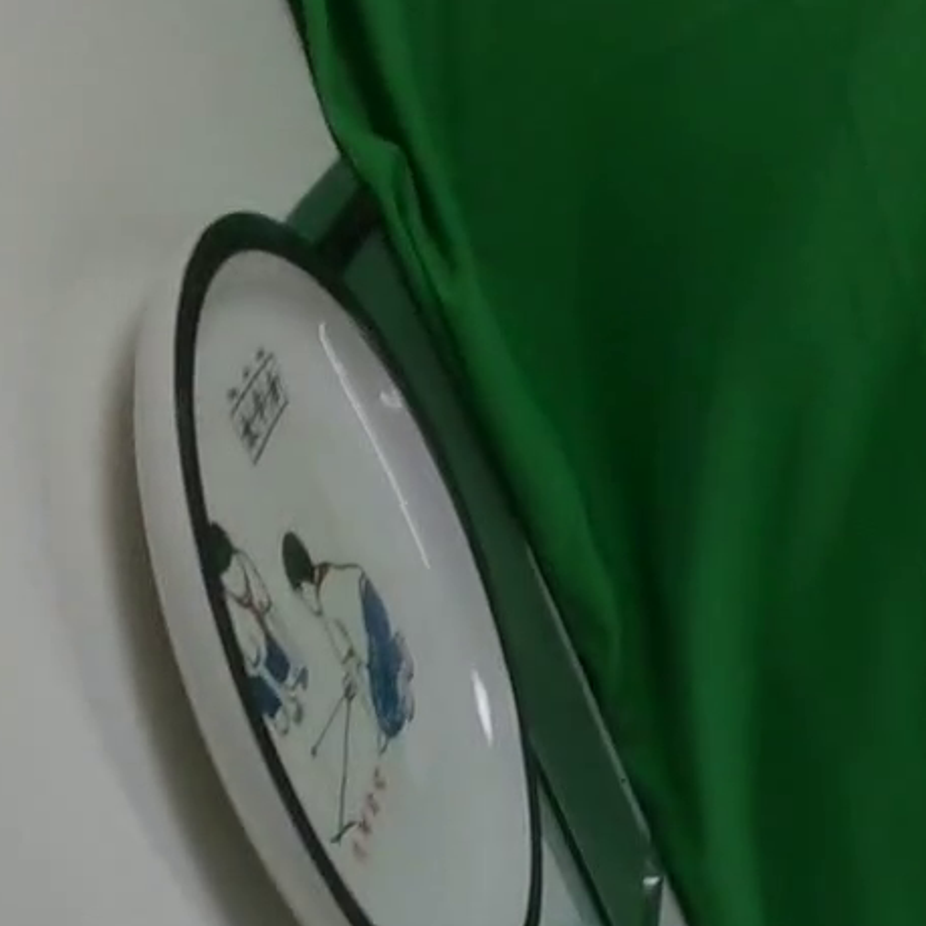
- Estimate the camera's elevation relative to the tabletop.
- 17.9 cm
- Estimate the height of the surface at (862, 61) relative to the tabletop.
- 18.2 cm
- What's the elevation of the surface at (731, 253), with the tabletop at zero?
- 12.2 cm
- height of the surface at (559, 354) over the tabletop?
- 5.5 cm
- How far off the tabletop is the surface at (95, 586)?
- 0.0 cm
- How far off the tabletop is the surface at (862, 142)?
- 17.5 cm
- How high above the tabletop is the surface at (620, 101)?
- 10.5 cm
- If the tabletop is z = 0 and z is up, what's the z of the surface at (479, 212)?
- 4.8 cm
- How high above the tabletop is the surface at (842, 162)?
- 16.7 cm
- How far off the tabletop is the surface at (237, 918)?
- 0.0 cm
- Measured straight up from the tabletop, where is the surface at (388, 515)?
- 2.1 cm
